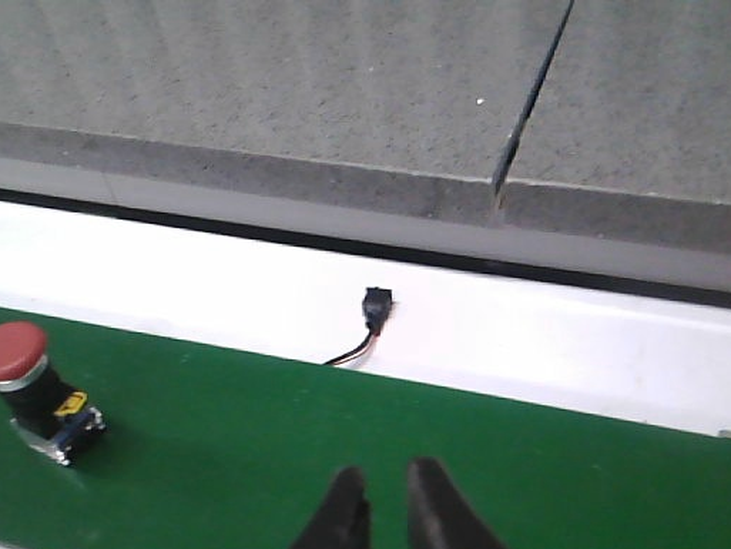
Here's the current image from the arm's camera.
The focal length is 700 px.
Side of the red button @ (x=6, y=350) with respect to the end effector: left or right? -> left
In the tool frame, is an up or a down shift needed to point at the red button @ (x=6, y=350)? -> down
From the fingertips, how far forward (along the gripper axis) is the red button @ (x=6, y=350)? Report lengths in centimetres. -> about 21.1 cm
